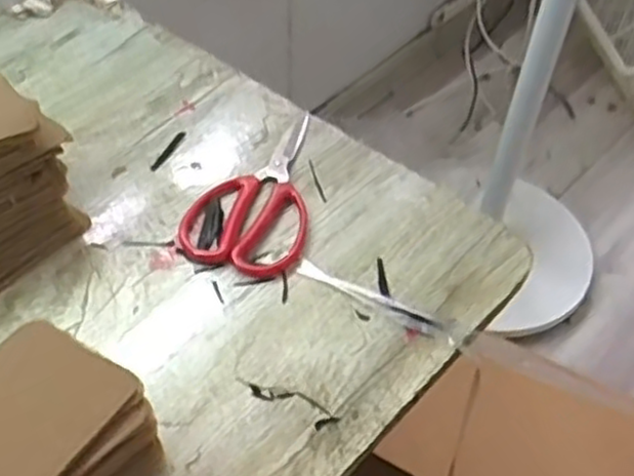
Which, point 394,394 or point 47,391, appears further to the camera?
point 394,394

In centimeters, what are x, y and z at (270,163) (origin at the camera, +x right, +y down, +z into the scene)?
(-4.2, -6.5, 67.4)

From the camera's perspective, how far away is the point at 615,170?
5.010ft

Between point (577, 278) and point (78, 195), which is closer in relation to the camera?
point (78, 195)

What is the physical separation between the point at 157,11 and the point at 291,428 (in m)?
0.98

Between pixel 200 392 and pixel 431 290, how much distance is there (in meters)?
0.19

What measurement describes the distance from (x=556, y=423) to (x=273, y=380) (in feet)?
1.88

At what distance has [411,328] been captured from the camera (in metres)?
0.55

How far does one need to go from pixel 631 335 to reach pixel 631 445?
0.33 m

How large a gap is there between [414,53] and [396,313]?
50.54 inches

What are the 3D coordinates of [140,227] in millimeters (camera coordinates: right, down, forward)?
(-146, -9, 622)

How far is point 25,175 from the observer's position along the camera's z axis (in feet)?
1.81

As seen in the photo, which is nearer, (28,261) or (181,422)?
(181,422)

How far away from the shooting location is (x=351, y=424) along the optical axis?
19.90 inches

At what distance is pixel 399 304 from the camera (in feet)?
1.86

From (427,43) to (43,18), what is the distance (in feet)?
3.52

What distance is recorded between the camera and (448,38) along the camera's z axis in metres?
1.70

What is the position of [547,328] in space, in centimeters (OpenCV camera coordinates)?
(35.5, 14.3, 123.1)

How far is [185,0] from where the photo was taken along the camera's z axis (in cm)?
127.8

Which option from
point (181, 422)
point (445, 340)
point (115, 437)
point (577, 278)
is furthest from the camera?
point (577, 278)

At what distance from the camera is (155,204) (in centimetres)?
64.0

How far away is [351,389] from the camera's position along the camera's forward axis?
524mm

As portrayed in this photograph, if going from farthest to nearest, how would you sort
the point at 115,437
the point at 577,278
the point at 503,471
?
the point at 577,278 > the point at 503,471 > the point at 115,437
